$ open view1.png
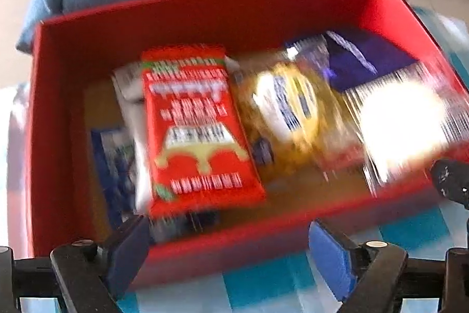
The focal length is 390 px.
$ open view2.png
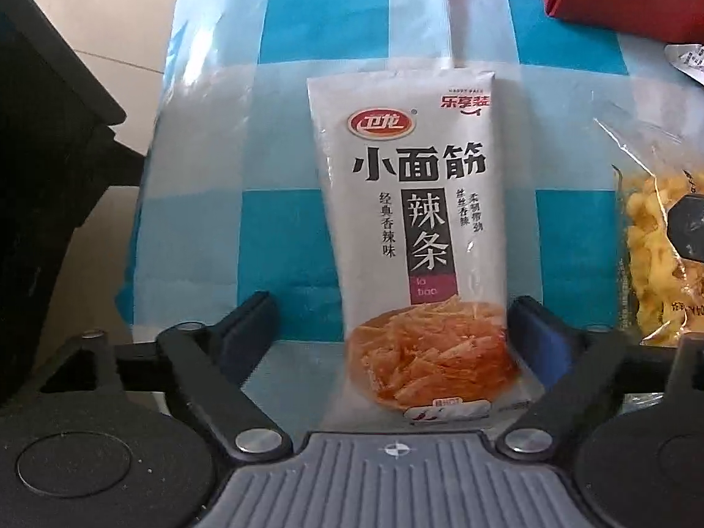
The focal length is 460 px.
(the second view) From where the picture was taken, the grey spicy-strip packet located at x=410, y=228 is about 16 cm away.
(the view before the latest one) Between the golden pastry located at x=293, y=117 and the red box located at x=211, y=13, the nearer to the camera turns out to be the golden pastry.
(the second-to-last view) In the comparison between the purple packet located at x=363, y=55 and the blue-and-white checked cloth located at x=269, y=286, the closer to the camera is the blue-and-white checked cloth.
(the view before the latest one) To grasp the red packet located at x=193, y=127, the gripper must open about 6 cm.
